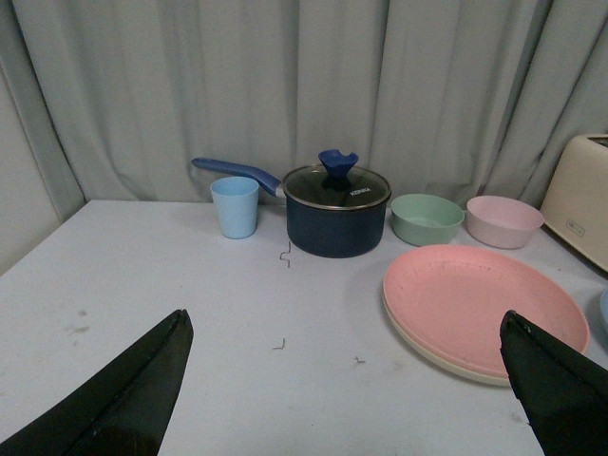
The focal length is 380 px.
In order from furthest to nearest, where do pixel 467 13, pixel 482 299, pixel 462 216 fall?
1. pixel 462 216
2. pixel 467 13
3. pixel 482 299

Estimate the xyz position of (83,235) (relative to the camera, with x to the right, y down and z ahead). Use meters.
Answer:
(-0.367, 0.002, 0.626)

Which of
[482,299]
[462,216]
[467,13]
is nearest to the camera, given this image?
[482,299]

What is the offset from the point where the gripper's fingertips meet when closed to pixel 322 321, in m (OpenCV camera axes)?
(0.014, 0.085, 0.358)

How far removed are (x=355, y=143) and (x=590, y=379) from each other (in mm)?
597

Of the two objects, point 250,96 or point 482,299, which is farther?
point 250,96

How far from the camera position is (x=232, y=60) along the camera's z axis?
0.56 m

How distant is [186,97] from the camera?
1.980 ft

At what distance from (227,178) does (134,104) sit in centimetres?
18.5

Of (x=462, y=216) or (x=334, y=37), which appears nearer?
(x=334, y=37)

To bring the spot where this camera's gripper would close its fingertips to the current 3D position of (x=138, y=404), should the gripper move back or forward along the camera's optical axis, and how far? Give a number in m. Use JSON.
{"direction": "back", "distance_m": 0.027}

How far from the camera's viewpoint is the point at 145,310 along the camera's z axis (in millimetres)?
477

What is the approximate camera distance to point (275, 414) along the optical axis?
1.171 ft

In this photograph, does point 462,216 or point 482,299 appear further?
point 462,216

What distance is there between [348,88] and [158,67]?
11.38 inches

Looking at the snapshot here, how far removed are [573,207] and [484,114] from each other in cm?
20.7

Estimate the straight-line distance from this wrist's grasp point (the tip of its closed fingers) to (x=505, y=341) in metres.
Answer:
0.04

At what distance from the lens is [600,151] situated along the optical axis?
56.1cm

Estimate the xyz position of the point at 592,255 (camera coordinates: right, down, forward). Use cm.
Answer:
(43.7, 3.3, 56.9)

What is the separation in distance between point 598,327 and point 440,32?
0.44 m

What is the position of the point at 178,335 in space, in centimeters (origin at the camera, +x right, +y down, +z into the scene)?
(-3.0, 2.5, 9.1)

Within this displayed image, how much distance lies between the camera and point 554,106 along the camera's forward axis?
0.59 meters

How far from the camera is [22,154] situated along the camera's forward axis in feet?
1.88

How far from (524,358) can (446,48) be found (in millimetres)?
564

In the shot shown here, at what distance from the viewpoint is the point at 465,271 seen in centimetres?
53.9

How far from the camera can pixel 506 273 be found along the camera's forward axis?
520 mm

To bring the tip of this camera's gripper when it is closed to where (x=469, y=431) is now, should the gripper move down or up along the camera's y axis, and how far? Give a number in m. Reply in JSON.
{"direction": "down", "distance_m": 0.160}
